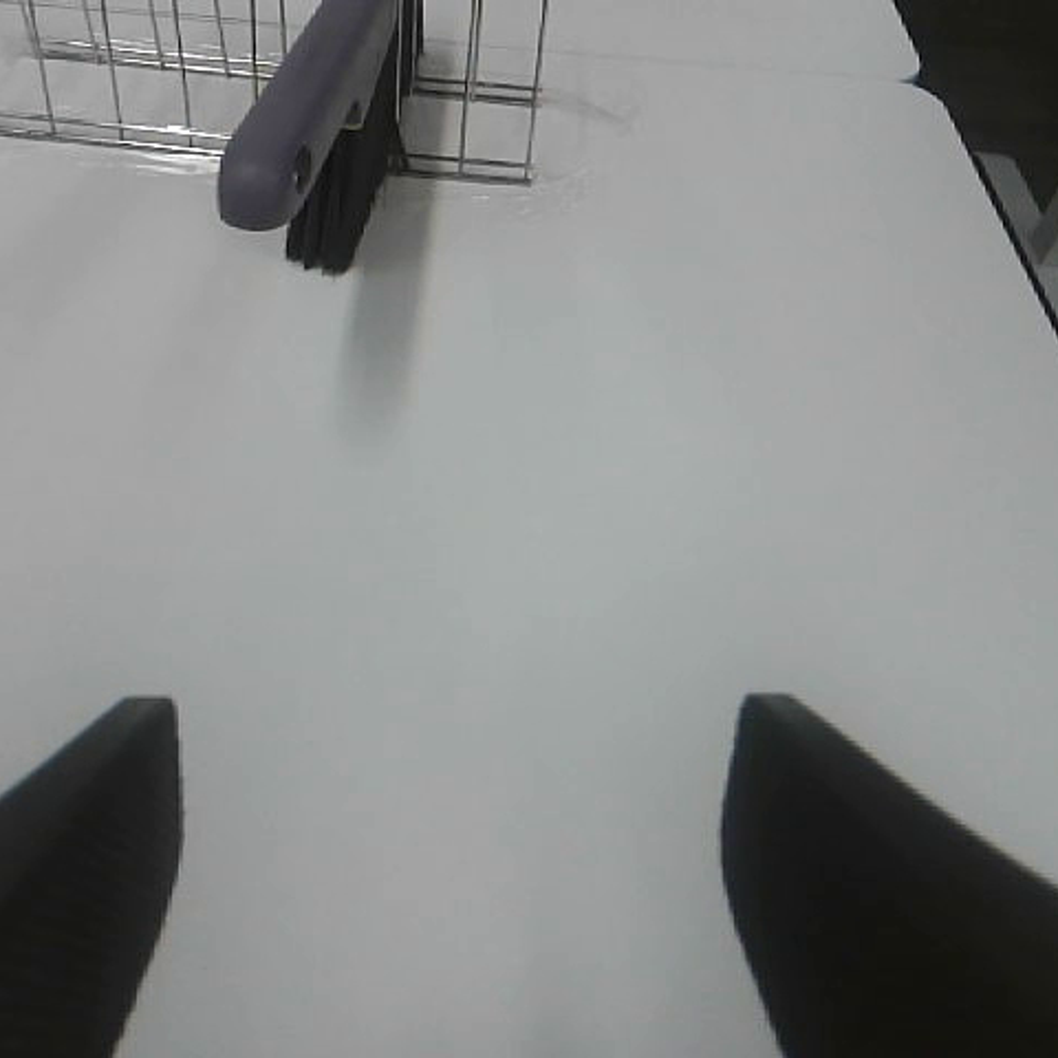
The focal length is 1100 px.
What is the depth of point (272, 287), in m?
0.53
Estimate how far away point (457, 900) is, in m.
0.35
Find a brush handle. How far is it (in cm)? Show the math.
Location: (314, 98)
Edge pixels: (269, 85), (339, 131)
Size in the image = √((339 - 269)² + (131 - 85)²) = 84 px
Actual size ≈ 3.0 cm
Distance from the camera = focal length · actual size / size in the image = 1100 · 3.0 / 84 = 39.3 cm
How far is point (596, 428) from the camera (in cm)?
48.3
